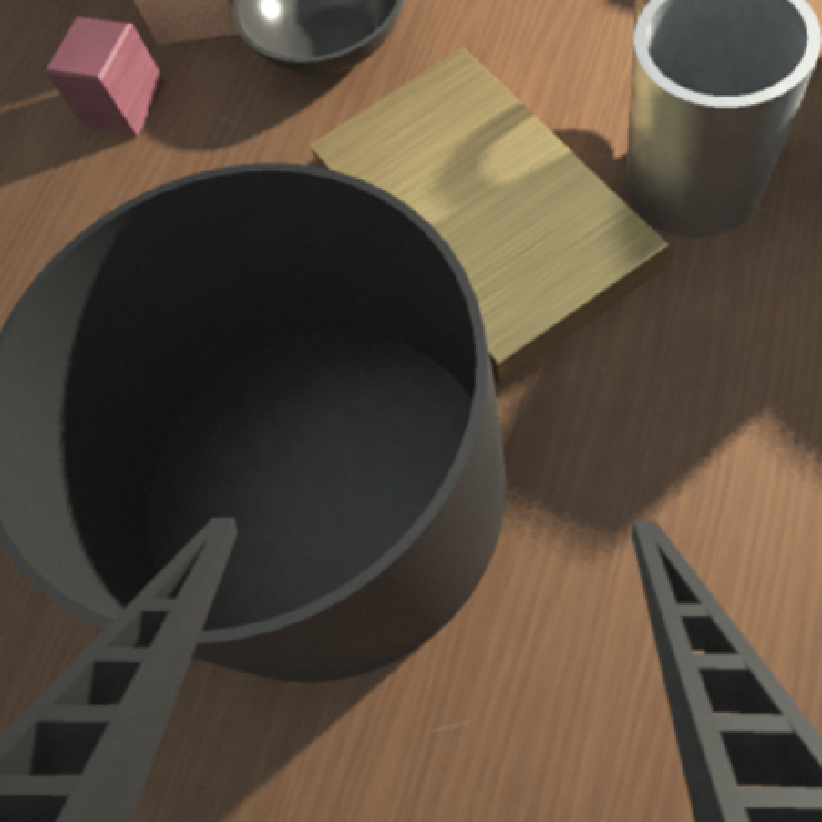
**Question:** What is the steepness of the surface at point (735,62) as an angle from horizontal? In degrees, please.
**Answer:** ~88°

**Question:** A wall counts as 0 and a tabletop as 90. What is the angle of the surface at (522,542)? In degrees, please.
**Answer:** ~90°

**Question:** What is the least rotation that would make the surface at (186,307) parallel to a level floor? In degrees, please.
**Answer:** ~89°

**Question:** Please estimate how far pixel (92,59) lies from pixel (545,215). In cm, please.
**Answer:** ~25.6 cm

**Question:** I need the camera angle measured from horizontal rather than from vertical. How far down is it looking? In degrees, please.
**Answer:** ~64°

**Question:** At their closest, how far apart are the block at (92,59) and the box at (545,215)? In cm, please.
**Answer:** ~11.3 cm

